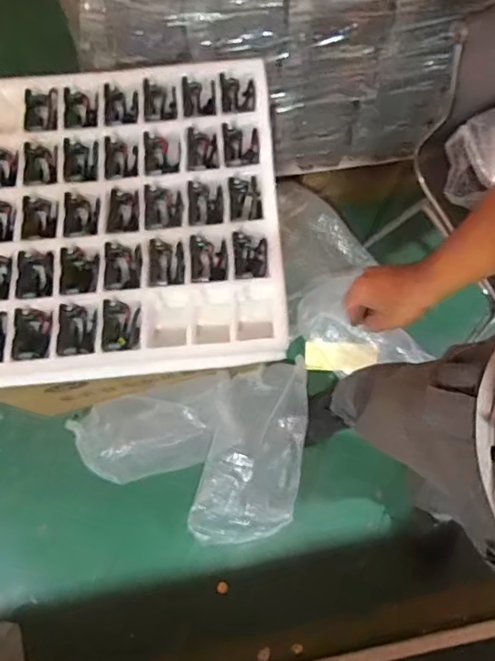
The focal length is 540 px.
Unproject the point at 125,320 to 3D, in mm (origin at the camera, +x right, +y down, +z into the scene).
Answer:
(-191, -15, 854)

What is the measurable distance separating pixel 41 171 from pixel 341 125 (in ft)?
2.258

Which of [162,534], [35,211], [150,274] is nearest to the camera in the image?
[150,274]

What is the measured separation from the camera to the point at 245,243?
2.906ft

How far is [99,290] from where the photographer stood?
0.842 metres

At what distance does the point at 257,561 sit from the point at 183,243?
2.788ft

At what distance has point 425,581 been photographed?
1.287 metres

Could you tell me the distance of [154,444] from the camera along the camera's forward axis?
1235 millimetres

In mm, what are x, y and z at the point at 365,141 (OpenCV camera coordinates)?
(293, -468, 1335)

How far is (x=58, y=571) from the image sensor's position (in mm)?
1315

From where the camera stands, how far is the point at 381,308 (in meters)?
0.638

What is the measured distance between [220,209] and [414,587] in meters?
1.014

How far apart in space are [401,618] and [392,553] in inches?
5.71

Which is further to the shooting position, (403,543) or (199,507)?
(403,543)

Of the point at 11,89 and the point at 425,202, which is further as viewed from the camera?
the point at 425,202

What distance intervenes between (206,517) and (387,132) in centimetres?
100.7

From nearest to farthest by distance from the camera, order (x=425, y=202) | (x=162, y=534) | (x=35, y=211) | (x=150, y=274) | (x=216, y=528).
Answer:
1. (x=150, y=274)
2. (x=35, y=211)
3. (x=425, y=202)
4. (x=216, y=528)
5. (x=162, y=534)

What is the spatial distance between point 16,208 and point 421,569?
47.20 inches

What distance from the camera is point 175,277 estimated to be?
90.0 centimetres

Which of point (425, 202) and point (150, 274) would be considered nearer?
point (150, 274)

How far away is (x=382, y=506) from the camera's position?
4.320ft

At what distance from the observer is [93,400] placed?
1.285m

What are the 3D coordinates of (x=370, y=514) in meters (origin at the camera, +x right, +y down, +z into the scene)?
(0.301, 0.451, 1.310)
